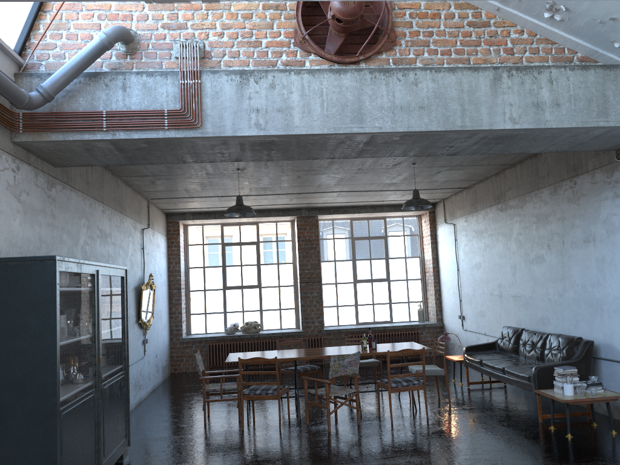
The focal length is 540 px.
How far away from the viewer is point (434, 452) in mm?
6033

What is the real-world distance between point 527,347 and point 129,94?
22.7 ft

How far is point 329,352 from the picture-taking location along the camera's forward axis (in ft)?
27.2

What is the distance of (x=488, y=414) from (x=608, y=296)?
2286 mm

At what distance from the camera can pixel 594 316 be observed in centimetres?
738

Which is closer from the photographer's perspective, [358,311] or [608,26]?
[608,26]

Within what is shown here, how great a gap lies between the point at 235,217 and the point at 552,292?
7652 mm

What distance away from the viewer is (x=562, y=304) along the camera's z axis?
817 centimetres

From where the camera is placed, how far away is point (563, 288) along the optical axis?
26.6 ft

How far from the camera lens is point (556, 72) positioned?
559 cm

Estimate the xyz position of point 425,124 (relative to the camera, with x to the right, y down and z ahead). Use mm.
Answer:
(1161, -1088, 5404)

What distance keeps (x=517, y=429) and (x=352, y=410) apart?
2.46 metres

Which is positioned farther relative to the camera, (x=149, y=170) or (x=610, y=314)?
(x=149, y=170)

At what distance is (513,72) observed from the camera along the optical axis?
5.54 metres

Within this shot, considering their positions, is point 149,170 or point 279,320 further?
point 279,320

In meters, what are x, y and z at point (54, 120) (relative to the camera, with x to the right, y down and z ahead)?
(-2.40, -1.06, 5.06)

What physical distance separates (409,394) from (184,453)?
3.88 meters

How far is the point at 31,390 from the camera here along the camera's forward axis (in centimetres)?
432

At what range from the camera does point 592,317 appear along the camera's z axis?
7.43 m

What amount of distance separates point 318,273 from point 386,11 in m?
8.67

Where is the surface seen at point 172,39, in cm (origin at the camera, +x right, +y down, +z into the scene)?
(-137, -193, 538)

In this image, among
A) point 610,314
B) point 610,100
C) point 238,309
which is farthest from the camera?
point 238,309

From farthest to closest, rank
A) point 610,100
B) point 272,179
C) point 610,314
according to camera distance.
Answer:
point 272,179 > point 610,314 > point 610,100
